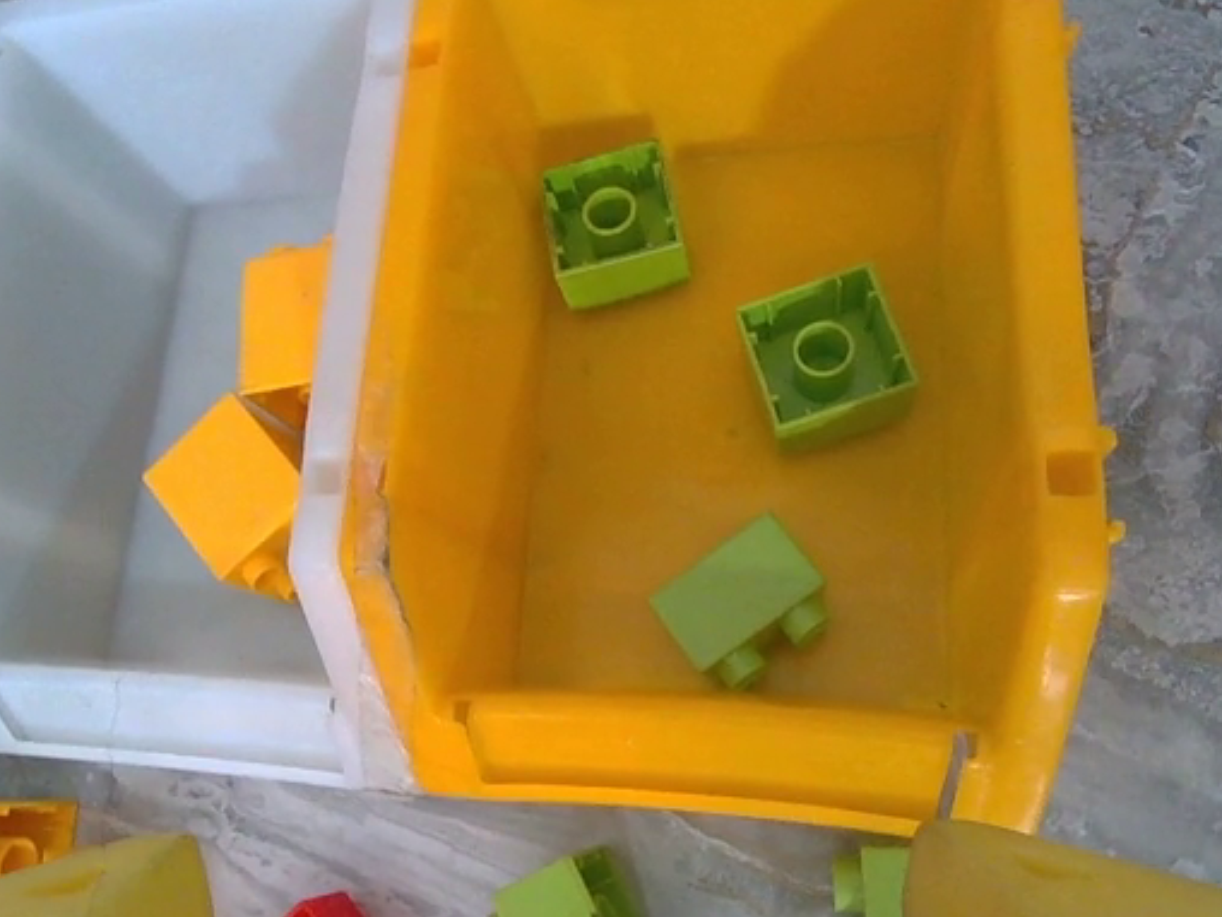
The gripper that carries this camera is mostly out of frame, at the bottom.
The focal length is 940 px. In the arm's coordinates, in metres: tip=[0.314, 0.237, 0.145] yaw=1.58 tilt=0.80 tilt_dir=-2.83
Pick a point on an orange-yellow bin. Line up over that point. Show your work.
Orange-yellow bin: at (701, 744)
Spot straight below the gripper: (725, 842)
Offset right in the picture ≈ 0.002 m
Offset up in the picture ≈ 0.019 m
Picture right, in the arm's axes = (cos(yaw), sin(yaw)) = (cos(1.58), sin(1.58)) = (-0.009, 1.000)
Picture up, in the arm's axes = (-sin(yaw), cos(yaw)) = (-1.000, -0.009)
Move = offset right * picture right + offset up * picture up = 0.002 * (-0.009, 1.000) + 0.019 * (-1.000, -0.009) = (-0.019, 0.002) m
Target = tip + move = (0.314, 0.237) + (-0.019, 0.002) = (0.295, 0.239) m
Distance to move = sqrt((-0.019)^2 + 0.002^2) = 0.019 m
Lined up before moving (within 0.02 m)? 0.019 < 0.02, so yes
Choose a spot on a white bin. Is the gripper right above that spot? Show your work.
White bin: at (87, 302)
Spot straight below the gripper: (725, 842)
Offset right in the picture ≈ -0.157 m
Offset up in the picture ≈ 0.142 m
Picture right, in the arm's axes = (cos(yaw), sin(yaw)) = (cos(1.58), sin(1.58)) = (-0.009, 1.000)
Picture up, in the arm's axes = (-sin(yaw), cos(yaw)) = (-1.000, -0.009)
Move = offset right * picture right + offset up * picture up = -0.157 * (-0.009, 1.000) + 0.142 * (-1.000, -0.009) = (-0.141, -0.158) m
Target = tip + move = (0.314, 0.237) + (-0.141, -0.158) = (0.173, 0.079) m
Distance to move = sqrt((-0.141)^2 + (-0.158)^2) = 0.212 m
Lined up (within 0.02 m)? 0.212 >= 0.02, so no
